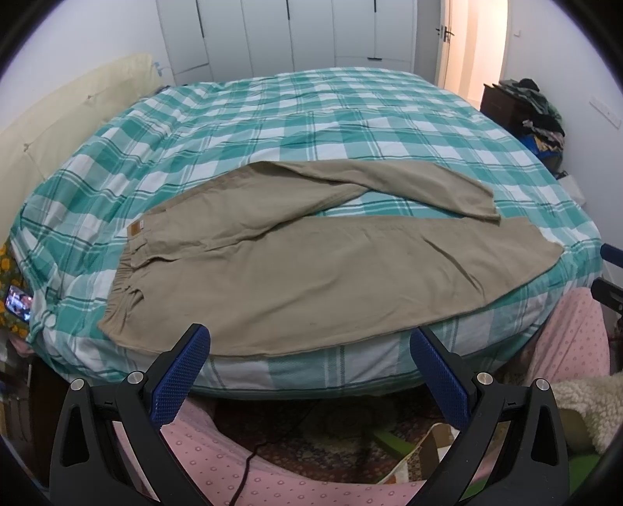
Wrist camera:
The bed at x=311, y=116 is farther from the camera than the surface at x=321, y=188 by 24.9 cm.
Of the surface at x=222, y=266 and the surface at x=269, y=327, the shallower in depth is the surface at x=269, y=327.
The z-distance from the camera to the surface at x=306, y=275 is 36.6 cm.
